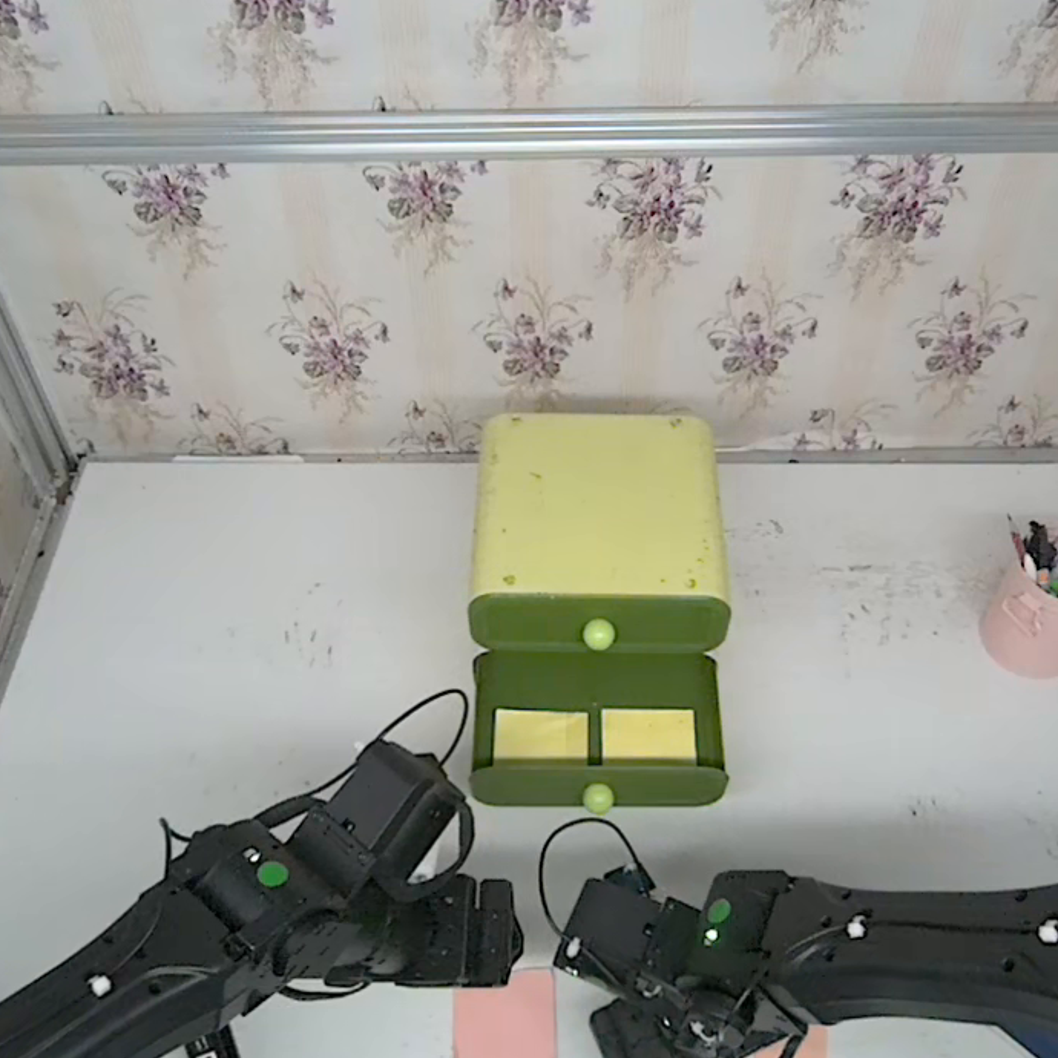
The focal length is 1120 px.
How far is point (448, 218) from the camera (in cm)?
105.9
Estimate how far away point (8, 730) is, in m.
1.03
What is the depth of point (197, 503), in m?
1.24
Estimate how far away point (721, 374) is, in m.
1.21
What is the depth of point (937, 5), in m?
0.92
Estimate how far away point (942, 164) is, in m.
1.03
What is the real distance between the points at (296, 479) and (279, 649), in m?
0.24
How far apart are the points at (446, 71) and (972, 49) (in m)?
0.45
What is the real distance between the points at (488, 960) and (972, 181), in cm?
81.3
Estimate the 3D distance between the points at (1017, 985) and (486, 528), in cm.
51.4
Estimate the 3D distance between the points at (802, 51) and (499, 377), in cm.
43.5
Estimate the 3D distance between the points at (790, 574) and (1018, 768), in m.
0.28
